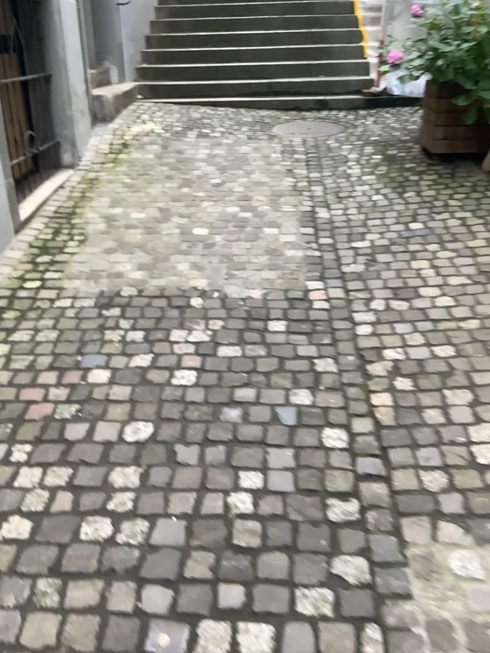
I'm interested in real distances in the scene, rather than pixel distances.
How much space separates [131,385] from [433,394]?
1.13 meters

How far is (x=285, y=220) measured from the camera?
3.90 m

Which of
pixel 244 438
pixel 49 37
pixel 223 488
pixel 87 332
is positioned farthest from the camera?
pixel 49 37

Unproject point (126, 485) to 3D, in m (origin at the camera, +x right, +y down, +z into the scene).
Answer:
(-0.37, 0.49, 1.96)

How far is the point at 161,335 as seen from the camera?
272 cm

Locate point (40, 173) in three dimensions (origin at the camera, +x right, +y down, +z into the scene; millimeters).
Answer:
(-1451, -1090, 4436)

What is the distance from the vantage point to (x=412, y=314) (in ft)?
9.32

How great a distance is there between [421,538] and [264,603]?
0.49 meters

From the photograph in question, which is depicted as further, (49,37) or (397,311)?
(49,37)

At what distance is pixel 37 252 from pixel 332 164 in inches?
91.8

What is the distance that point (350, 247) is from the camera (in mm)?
3531

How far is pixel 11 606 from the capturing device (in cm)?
160

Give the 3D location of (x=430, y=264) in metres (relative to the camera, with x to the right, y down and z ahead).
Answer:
(0.95, -0.32, 3.25)

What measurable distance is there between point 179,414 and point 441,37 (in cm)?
347

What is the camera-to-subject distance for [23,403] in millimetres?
2320

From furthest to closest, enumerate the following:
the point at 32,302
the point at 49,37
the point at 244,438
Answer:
the point at 49,37 → the point at 32,302 → the point at 244,438

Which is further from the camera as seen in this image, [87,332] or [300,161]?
[300,161]

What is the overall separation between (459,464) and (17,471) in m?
1.41

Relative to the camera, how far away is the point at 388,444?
2.13m

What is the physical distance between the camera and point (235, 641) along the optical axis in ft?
5.00

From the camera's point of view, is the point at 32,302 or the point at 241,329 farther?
the point at 32,302

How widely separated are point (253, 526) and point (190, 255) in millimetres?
1916

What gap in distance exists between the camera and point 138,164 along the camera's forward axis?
4.95 meters
